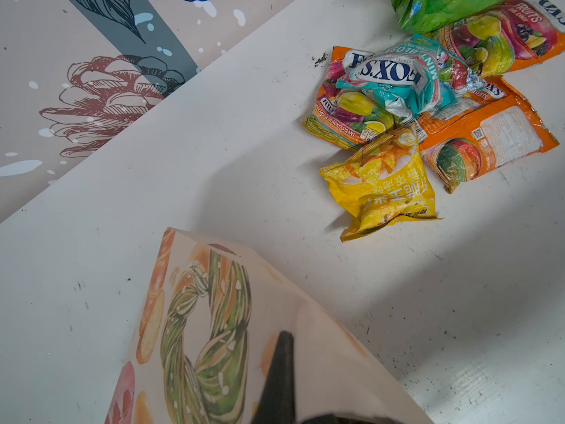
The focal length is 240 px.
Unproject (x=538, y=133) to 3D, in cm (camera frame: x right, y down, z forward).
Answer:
(31.4, -9.0, 27.9)

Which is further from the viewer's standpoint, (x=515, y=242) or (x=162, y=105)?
(x=162, y=105)

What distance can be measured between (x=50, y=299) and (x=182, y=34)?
0.484m

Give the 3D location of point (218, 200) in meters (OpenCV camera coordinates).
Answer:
(-0.102, -0.017, 0.387)

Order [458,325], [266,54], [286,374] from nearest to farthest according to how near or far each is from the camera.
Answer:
[286,374] → [458,325] → [266,54]

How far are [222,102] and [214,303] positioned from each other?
36.1cm

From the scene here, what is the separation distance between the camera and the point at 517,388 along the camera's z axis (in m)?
0.249

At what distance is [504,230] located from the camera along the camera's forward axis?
0.922ft

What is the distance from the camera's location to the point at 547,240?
26.8 centimetres

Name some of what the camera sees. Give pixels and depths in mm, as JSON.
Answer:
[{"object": "orange packet", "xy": [485, 143], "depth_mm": 270}, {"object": "yellow packet", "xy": [382, 187], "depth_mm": 289}, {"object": "blackcurrant packet", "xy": [345, 114], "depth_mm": 322}, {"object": "teal packet", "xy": [393, 84], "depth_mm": 279}, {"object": "paper bag", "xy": [210, 330], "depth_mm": 157}]

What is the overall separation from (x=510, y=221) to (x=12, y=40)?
2.220ft

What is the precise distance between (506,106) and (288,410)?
38.3cm

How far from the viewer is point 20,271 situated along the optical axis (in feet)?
1.498

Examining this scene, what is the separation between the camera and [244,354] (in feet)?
0.403

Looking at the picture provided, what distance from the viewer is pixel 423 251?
0.299m

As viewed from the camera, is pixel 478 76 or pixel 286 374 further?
pixel 478 76

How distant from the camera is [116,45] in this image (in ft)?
1.256

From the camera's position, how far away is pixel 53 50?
0.352 m
